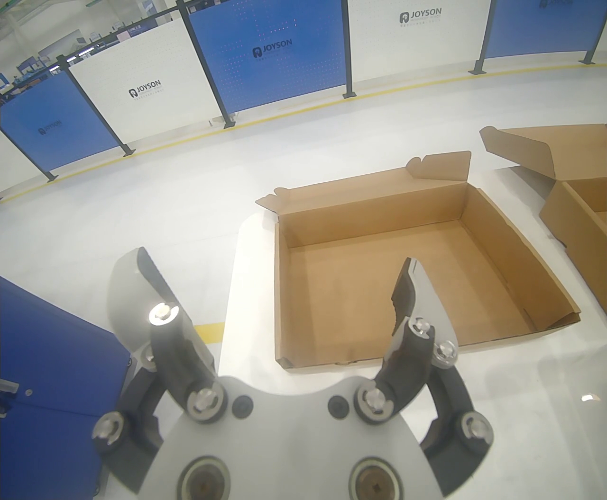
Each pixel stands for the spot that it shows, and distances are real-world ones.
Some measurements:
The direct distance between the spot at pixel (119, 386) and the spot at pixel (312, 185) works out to 120.0 centimeters.
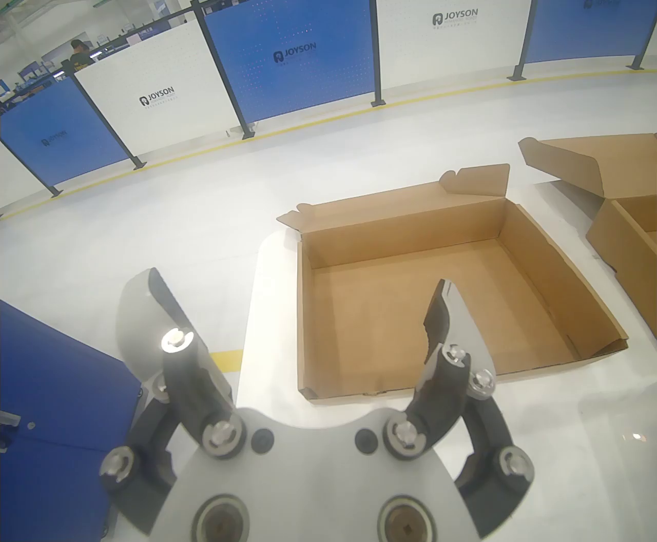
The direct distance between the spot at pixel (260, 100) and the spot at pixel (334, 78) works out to 80.5 centimeters.
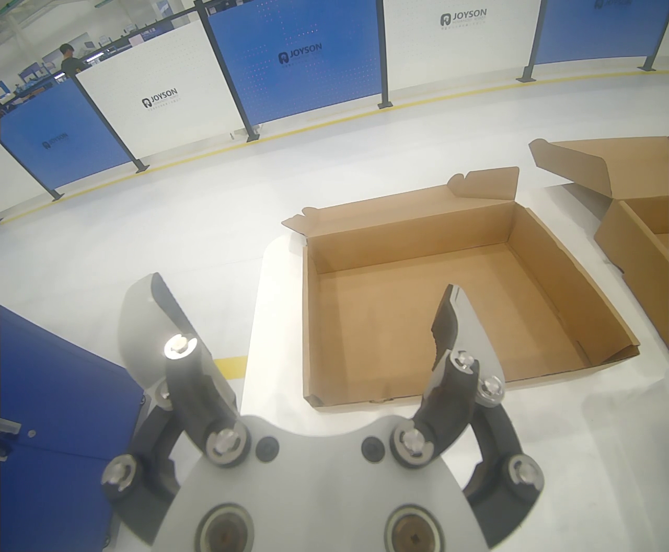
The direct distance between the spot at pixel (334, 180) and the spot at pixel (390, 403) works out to 188.4 centimeters.
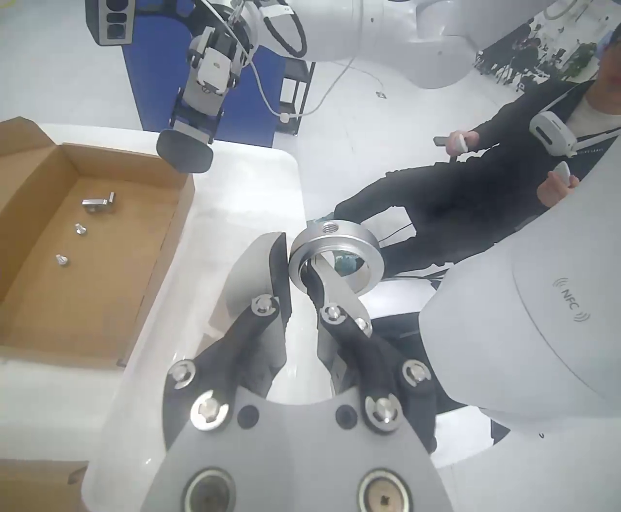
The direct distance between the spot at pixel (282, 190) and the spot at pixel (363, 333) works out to 46.2 centimeters.
